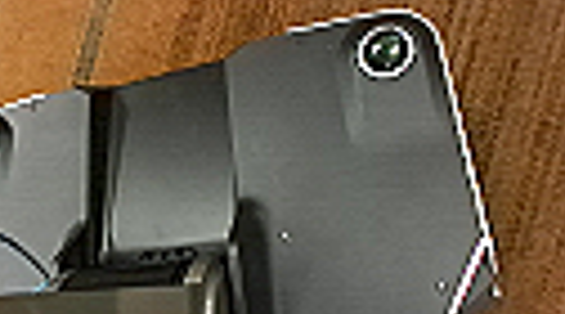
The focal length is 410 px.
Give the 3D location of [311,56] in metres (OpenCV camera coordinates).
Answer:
(0.031, -0.108, 0.440)

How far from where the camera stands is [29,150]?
1.659 ft

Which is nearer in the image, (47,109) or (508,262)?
(47,109)

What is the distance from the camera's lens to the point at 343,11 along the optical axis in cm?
70.3

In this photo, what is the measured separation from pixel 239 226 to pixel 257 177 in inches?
2.15

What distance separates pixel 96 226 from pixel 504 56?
2.085ft

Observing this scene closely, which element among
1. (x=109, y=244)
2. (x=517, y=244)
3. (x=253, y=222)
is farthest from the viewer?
(x=517, y=244)

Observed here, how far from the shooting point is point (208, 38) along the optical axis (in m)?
0.76

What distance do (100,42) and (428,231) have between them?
72.5cm

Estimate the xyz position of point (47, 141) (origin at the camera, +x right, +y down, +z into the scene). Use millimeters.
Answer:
(-302, -20, 501)

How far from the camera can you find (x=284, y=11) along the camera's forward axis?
72.9 cm

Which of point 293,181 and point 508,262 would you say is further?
point 508,262

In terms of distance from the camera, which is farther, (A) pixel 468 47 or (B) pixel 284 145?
(A) pixel 468 47

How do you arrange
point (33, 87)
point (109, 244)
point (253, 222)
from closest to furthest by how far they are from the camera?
point (253, 222), point (109, 244), point (33, 87)

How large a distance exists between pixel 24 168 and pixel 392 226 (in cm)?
45.4

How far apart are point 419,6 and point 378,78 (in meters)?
0.33

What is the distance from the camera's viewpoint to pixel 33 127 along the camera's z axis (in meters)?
0.51

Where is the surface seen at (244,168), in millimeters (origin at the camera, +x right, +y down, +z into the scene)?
(-41, 12, 430)

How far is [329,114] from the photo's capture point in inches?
16.71

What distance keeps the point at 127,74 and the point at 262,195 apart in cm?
50.6

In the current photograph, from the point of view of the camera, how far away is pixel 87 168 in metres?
0.48

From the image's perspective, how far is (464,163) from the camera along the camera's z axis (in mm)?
388

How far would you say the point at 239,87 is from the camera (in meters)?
0.45
